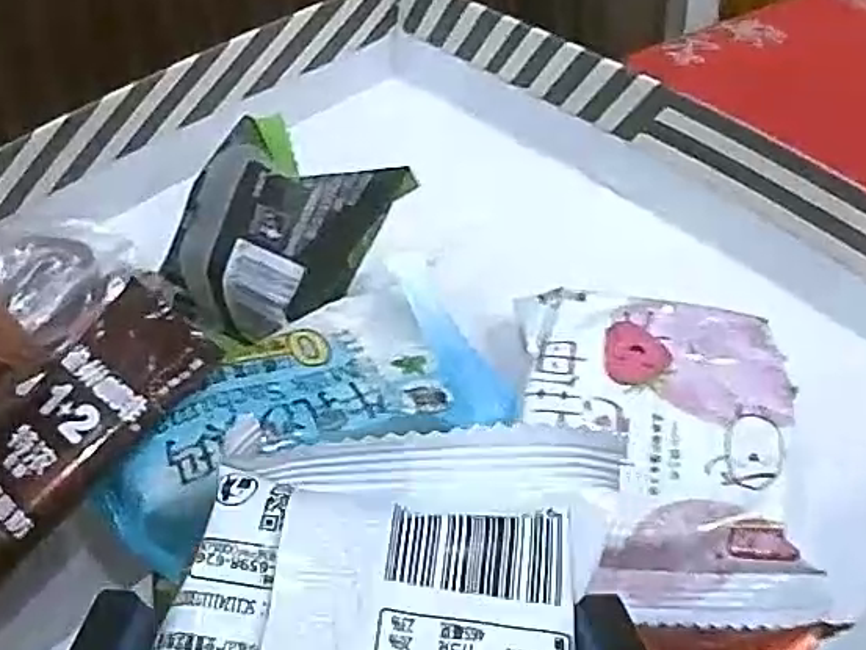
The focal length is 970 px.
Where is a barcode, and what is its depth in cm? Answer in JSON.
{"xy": [440, 550], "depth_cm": 11.7}
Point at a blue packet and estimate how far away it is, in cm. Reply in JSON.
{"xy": [379, 359], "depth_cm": 17.3}
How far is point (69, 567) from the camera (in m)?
0.180
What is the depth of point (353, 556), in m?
0.116
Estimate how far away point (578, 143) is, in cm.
25.1
